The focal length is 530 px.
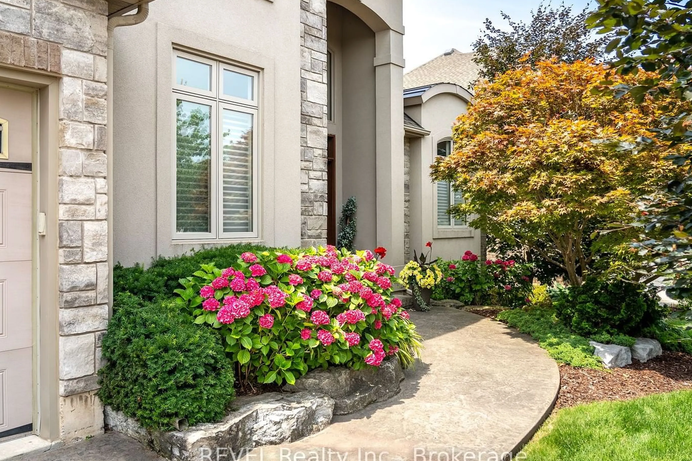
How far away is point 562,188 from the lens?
6.18 meters

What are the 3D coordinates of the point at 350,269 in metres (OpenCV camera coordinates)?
(0.04, 0.36, 4.95)

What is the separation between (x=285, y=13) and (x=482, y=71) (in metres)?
9.64

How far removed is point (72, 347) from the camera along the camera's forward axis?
12.8 ft

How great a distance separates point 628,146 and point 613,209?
4229 mm

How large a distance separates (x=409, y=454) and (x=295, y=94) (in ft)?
14.3

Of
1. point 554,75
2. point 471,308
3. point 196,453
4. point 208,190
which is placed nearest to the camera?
point 196,453

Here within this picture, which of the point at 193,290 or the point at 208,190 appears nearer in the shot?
the point at 193,290

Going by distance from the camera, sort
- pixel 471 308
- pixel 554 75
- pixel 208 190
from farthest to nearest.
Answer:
1. pixel 471 308
2. pixel 554 75
3. pixel 208 190

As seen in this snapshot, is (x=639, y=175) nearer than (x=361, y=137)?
Yes

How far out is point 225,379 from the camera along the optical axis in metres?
3.81

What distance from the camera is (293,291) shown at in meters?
4.42

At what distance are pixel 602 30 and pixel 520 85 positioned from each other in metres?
5.58

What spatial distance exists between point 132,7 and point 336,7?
6.31 meters

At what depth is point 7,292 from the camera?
393cm

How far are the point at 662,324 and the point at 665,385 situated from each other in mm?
2069

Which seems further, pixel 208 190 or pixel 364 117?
pixel 364 117

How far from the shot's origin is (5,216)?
391cm

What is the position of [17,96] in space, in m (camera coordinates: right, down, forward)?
(-2.38, -0.98, 3.93)

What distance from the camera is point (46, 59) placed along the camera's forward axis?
12.4ft

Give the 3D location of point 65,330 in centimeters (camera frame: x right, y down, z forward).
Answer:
(-200, 71, 388)

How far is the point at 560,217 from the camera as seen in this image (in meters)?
6.30

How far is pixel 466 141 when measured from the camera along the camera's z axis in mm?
7694
